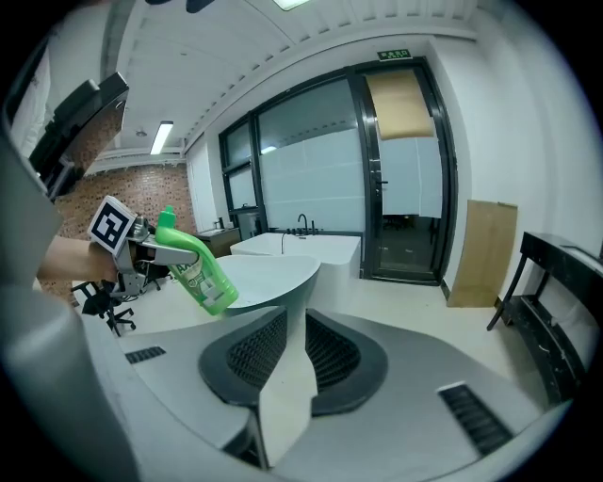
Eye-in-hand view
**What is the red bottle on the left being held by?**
The bottle is green; a gripper holds it.

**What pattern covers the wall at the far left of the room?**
It has a reddish-brown brick pattern.

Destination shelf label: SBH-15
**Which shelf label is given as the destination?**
The destination shelf label is SBH-15.

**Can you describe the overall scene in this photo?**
A fisheye view shows a bright indoor room with white walls, dark-framed glass panels and a glass door. A hand-held gripper with a square black-and-white marker holds a green bottle near a white basin, and a white tub with a dark faucet stands behind it. A brick-patterned wall is on the left and a dark table is on the right.

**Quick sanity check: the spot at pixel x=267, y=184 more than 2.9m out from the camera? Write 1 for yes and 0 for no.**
0

